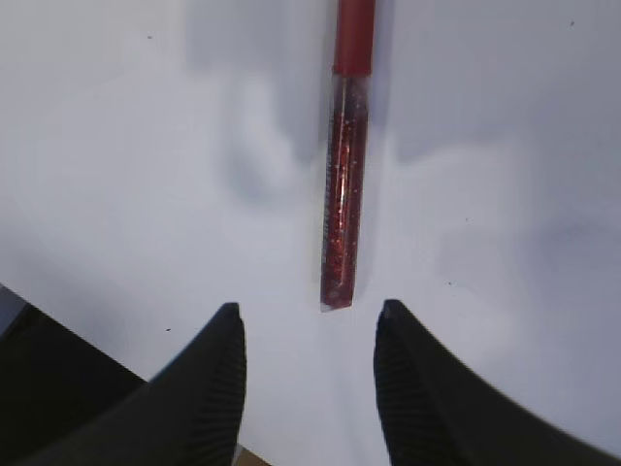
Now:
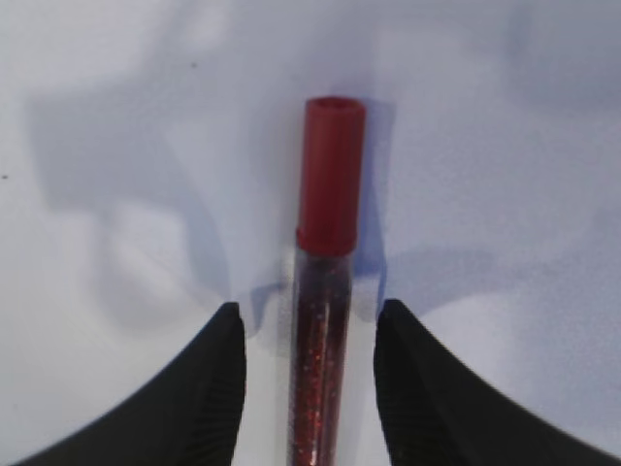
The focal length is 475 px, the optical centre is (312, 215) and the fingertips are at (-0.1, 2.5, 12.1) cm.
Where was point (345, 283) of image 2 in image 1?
[364, 99]
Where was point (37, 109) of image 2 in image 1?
out of view
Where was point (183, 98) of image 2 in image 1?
out of view
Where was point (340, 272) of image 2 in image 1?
[361, 89]
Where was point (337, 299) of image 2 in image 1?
[358, 109]
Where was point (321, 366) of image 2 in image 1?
[348, 164]
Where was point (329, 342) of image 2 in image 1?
[353, 144]
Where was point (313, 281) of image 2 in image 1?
[343, 94]
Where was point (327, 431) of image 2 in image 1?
[351, 224]
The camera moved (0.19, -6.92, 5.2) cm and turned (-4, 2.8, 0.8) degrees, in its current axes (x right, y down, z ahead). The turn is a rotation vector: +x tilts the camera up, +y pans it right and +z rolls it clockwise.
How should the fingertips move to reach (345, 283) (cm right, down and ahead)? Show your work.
Match in image 1: (364, 99)
Lens distortion: small
Without the rotation = (364, 99) rotated by (4, -2.8, -0.8) degrees = (340, 63)
Disparity in y = 63 - 283 = -220 px
Pixels from centre = 63 - 215 = -152 px
Depth = (focal length · move down - pixels from centre · move ahead) / disparity = (475 · (-6.92) - (-152) · 5.2) / (-220) = (-3287 - (-790.4)) / (-220) = -2496.6 / (-220) = 11.3 cm
Right of the camera = (x - centre x) · depth / focal length = (345 - 312) · 11.3 / 475 = 0.8 cm
Down from the camera = (y - centre y) · depth / focal length = (283 - 215) · 11.3 / 475 = 1.6 cm
From the fingertips = (right, down, depth) - fingertips = (0.8, 1.6, 11.3) - (-0.1, 2.5, 12.1) = (0.9, -0.9, -0.8) cm
Is that point where the fingertips would close? maybe
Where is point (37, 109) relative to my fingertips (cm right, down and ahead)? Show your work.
Match in image 1: out of view, so can't triangulate
Depth ≈ 10.6 cm
Right of the camera = (x - centre x) · depth / focal length = (37 - 312) · 10.6 / 475 = -6.1 cm
Down from the camera = (y - centre y) · depth / focal length = (109 - 215) · 10.6 / 475 = -2.4 cm
From the fingertips = (right, down, depth) - fingertips = (-6.1, -2.4, 10.6) - (-0.1, 2.5, 12.1) = (-6.0, -4.9, -1.5) cm
Is that point where the fingertips would close? no
